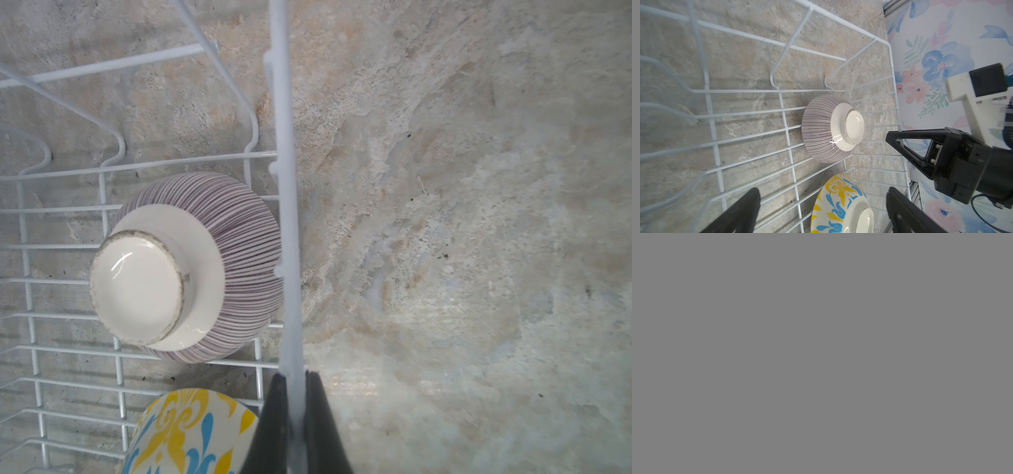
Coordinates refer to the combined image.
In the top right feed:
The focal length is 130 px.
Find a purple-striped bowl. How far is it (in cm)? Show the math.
Pixel: (827, 131)
Edges: (809, 154), (850, 104)
Size in pixels = sqrt((850 - 809)**2 + (154 - 104)**2) = 65 px
Physical size ~ 9.4 cm
Depth = focal length * physical size / size in pixels = 130 * 9.4 / 65 = 18.8 cm
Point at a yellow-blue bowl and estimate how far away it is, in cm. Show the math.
Pixel: (839, 203)
Edges: (815, 203), (869, 203)
Size in pixels = 869 - 815 = 54 px
Physical size ~ 8.5 cm
Depth = focal length * physical size / size in pixels = 130 * 8.5 / 54 = 20.5 cm
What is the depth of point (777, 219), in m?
0.189
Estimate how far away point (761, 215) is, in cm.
17.6
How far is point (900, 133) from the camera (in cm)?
21.3
